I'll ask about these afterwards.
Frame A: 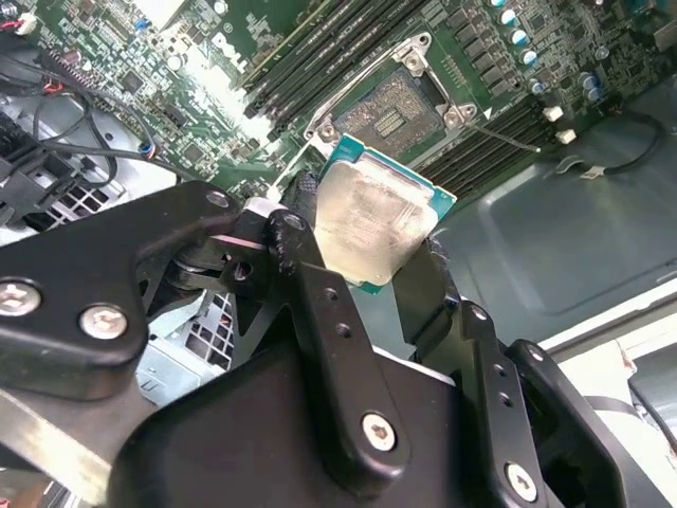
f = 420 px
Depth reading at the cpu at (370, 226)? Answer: 15 cm
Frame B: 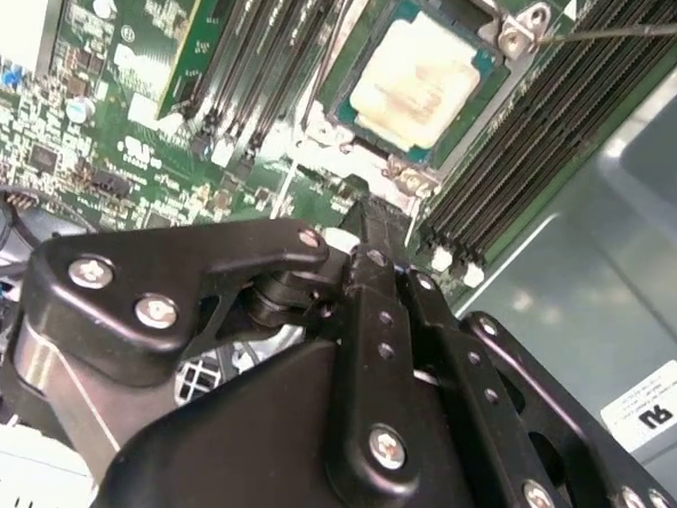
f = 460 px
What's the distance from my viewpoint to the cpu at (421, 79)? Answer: 18 cm
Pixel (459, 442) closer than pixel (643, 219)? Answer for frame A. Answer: Yep
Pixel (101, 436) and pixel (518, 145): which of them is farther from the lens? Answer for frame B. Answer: Pixel (518, 145)
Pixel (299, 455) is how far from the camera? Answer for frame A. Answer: 6 cm
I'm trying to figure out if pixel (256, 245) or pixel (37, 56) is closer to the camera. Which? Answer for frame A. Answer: Pixel (256, 245)
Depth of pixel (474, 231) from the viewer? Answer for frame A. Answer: 30 cm
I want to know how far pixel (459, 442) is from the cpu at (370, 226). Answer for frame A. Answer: 8 cm
